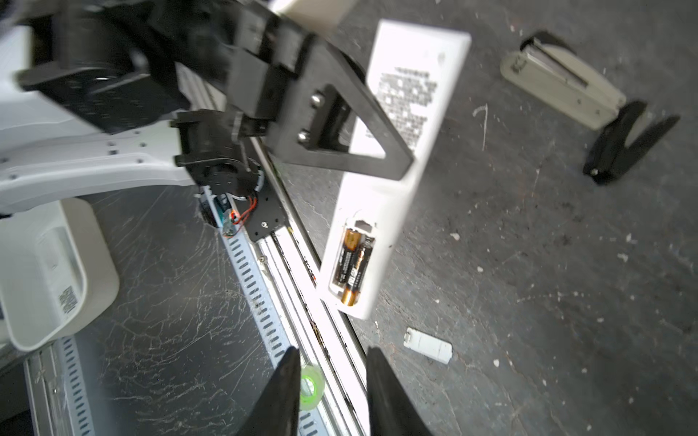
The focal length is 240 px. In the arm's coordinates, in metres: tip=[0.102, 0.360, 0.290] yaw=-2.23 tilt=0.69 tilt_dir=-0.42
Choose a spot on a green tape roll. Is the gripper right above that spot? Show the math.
Green tape roll: at (311, 374)
Where the gripper would land: (354, 317)
Offset right in the picture ~ -0.081 m
Offset up in the picture ~ -0.102 m
Picture right, in the arm's axes = (cos(yaw), sin(yaw)) = (cos(-2.23), sin(-2.23)) = (-0.612, -0.790)
Picture up, in the arm's axes = (-sin(yaw), cos(yaw)) = (0.790, -0.612)
Move = offset right * picture right + offset up * picture up = -0.081 * (-0.612, -0.790) + (-0.102) * (0.790, -0.612) = (-0.031, 0.126) m
New position = tip + move = (0.102, 0.360) + (-0.031, 0.126) = (0.071, 0.486) m
Length of the move = sqrt((-0.031)**2 + 0.126**2) = 0.130 m
Lined up (within 0.02 m)? 0.130 >= 0.02, so no
